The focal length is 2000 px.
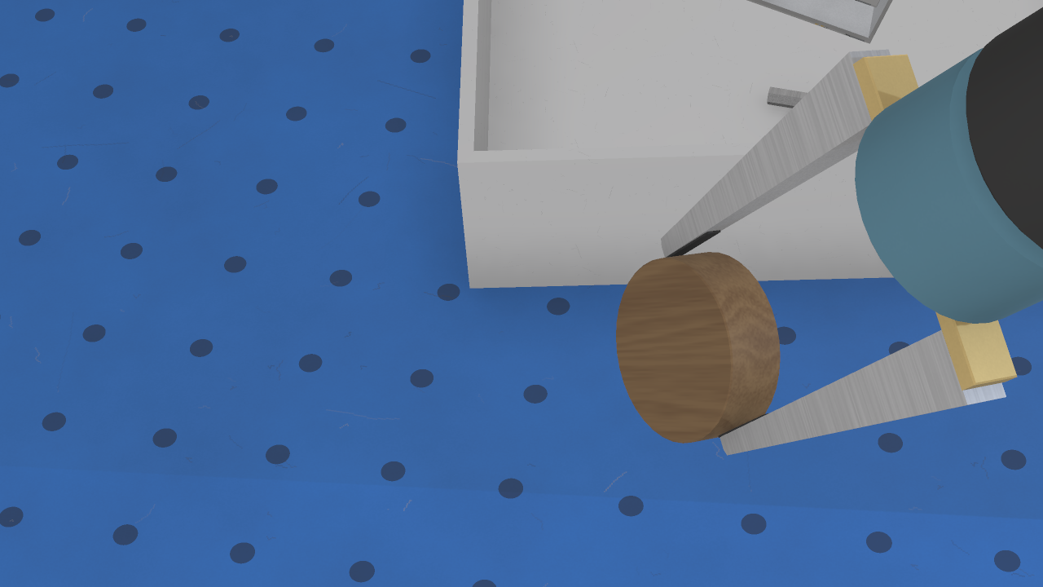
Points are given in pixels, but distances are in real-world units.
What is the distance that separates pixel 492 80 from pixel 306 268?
0.136 meters

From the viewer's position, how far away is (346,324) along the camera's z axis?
834 millimetres

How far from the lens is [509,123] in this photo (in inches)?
35.61

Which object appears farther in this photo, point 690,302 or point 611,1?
point 611,1

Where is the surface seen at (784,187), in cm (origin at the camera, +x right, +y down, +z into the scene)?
(8.2, -3.3, 62.3)

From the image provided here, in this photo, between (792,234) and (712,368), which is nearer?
(712,368)

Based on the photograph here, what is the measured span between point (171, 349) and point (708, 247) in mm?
227

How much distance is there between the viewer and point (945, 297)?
54.2cm

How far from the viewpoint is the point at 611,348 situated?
32.24 inches

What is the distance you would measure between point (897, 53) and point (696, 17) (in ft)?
0.315

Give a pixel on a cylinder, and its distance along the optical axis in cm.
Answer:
(697, 346), 65.0 cm

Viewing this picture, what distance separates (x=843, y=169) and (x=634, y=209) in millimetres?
85

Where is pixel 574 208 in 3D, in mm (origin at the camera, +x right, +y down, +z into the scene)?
(22, -34, 807)

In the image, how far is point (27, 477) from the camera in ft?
2.590

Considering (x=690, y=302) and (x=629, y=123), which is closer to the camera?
(x=690, y=302)

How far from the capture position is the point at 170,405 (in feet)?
2.657

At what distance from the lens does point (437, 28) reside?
95.4 centimetres

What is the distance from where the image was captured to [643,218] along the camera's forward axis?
811 millimetres
